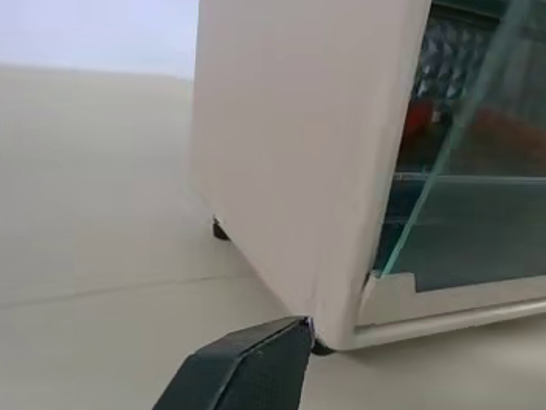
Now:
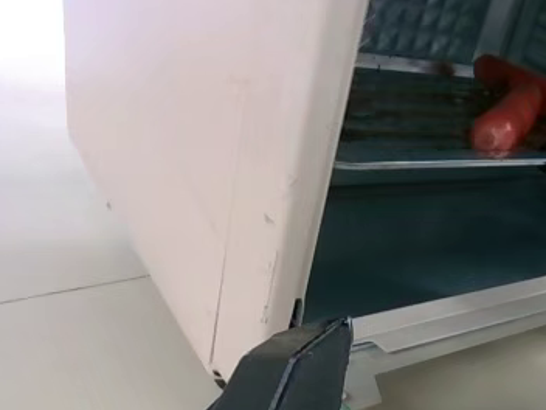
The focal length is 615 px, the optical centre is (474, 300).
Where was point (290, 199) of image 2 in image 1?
moved
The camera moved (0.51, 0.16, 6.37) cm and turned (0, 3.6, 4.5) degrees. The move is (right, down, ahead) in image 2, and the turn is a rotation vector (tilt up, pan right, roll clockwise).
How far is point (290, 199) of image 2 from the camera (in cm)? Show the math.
Match in image 1: it moved, so can't triangulate
Estimated depth: about 14.9 cm
